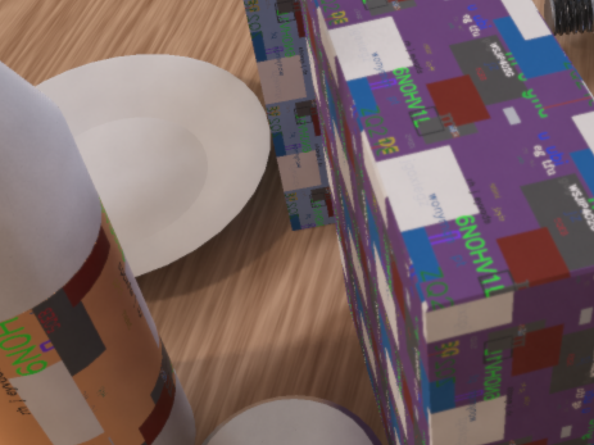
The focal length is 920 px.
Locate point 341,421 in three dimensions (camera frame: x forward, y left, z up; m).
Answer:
(0.381, -0.019, -0.082)

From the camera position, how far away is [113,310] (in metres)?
0.326

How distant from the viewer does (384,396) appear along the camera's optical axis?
0.369m

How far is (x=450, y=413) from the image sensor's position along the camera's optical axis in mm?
232

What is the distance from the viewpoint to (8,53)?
63.6 centimetres

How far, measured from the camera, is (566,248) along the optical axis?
0.202m

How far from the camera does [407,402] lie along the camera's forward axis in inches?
11.06

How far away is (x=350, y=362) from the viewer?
43.9 cm

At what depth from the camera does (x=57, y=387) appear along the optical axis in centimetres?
32.4

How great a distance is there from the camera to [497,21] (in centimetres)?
25.6
